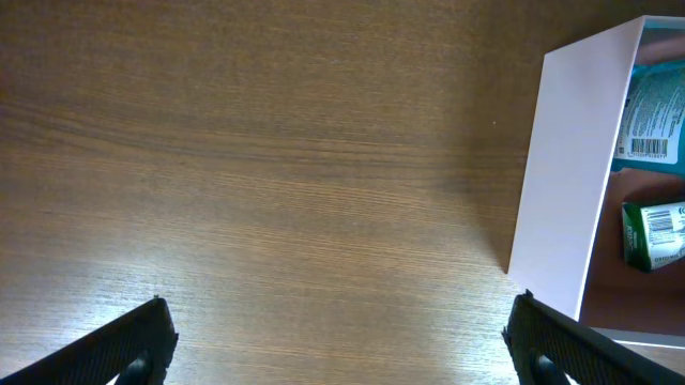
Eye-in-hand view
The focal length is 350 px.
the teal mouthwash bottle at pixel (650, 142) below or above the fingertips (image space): above
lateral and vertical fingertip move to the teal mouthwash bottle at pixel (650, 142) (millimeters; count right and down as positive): (184, -9)
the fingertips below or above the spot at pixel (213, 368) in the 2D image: above
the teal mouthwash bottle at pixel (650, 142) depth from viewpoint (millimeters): 206
